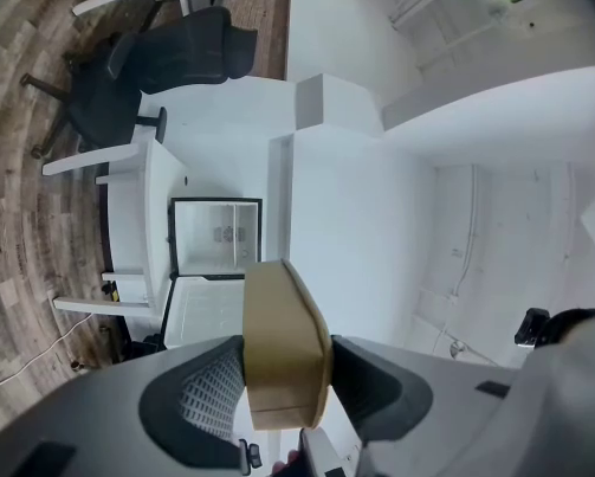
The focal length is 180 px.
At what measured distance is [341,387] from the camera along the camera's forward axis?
0.087 meters

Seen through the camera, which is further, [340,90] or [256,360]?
[340,90]

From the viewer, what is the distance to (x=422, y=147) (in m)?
1.323

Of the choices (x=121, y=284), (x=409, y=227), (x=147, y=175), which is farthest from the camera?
(x=409, y=227)

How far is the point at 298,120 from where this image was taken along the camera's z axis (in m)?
1.126

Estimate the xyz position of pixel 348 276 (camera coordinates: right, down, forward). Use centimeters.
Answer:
(42.9, 31.3, 145.2)

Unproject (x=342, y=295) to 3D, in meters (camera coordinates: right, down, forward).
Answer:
(0.389, 0.481, 1.463)

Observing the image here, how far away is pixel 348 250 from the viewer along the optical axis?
141.8 centimetres

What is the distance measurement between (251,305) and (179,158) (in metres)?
1.395

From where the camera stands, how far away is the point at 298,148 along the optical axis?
1194 millimetres

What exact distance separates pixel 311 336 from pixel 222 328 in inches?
27.84

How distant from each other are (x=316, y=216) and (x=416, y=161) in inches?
49.30

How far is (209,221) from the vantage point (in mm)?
1010

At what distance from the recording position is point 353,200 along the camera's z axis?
4.515 ft

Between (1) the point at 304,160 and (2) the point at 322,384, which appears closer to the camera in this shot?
(2) the point at 322,384

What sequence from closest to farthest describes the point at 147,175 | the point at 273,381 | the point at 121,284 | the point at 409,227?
the point at 273,381, the point at 147,175, the point at 121,284, the point at 409,227

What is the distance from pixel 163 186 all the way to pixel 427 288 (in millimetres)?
2477

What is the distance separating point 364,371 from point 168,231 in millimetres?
988

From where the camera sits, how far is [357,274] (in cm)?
148.0

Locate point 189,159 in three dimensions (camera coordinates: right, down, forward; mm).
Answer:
(-754, -581, 1094)

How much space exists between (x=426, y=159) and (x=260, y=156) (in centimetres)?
160.1

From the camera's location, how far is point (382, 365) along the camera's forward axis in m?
0.067

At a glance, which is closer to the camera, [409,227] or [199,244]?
[199,244]
